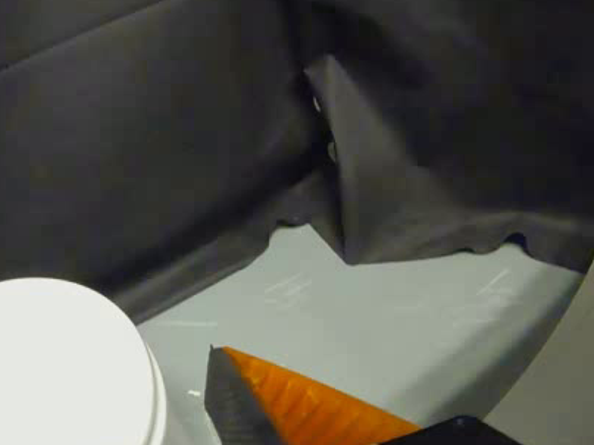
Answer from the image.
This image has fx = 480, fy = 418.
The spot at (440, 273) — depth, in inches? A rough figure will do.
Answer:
29 inches.
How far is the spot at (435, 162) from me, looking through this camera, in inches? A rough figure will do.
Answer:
30 inches.
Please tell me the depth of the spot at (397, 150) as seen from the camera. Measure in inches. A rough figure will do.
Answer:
31 inches.
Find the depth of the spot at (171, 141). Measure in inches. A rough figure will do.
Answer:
30 inches.
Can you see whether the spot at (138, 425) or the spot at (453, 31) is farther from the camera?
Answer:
The spot at (453, 31).
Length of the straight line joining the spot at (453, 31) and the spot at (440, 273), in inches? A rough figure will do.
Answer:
16 inches.
